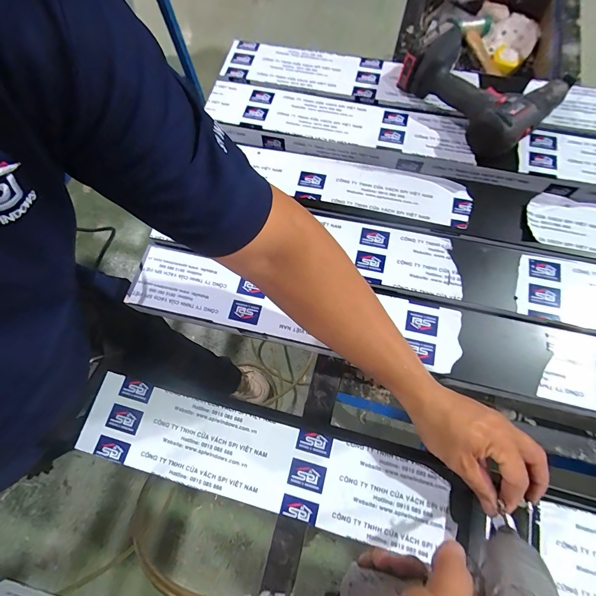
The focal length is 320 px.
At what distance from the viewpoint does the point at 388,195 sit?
51.5 centimetres

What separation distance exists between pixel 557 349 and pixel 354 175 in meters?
0.39

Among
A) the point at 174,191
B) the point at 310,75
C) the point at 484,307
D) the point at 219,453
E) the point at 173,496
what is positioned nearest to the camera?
the point at 174,191

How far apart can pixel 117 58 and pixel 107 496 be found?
1498mm

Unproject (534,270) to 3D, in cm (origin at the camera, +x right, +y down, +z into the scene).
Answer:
(34.5, -4.1, 46.2)

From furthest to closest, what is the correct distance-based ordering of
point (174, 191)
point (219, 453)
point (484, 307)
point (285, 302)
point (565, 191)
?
1. point (565, 191)
2. point (484, 307)
3. point (219, 453)
4. point (285, 302)
5. point (174, 191)

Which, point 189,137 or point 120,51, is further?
point 189,137

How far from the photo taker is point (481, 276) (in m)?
0.46

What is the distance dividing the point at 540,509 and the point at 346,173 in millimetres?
520

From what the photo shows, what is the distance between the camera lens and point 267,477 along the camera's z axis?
1.276ft

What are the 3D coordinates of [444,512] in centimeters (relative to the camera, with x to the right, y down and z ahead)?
(17.1, 25.1, 37.0)

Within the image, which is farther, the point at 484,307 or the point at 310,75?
the point at 310,75

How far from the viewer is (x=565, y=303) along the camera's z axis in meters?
0.45

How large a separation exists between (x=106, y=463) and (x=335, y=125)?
145.2cm

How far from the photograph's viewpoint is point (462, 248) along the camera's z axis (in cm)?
49.2

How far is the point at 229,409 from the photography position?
0.41 meters

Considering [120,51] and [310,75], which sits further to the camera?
[310,75]

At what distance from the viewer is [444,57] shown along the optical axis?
50.3cm

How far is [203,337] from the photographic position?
4.507 ft

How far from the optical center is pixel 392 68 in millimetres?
604

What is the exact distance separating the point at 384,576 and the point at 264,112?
2.208 feet

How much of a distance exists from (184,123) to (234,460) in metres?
0.37

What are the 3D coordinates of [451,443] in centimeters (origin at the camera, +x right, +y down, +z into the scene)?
(16.0, 15.2, 33.0)
